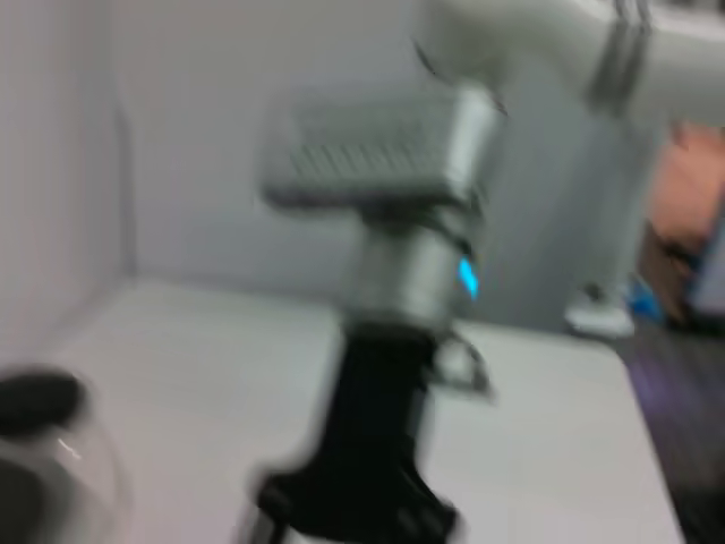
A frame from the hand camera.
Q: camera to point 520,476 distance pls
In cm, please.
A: ~57.9cm
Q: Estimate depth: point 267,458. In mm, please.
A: ~572mm
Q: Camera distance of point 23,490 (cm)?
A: ~28.2cm
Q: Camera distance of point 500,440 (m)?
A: ~0.619m
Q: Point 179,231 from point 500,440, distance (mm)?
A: ~433mm
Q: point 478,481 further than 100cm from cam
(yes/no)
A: no
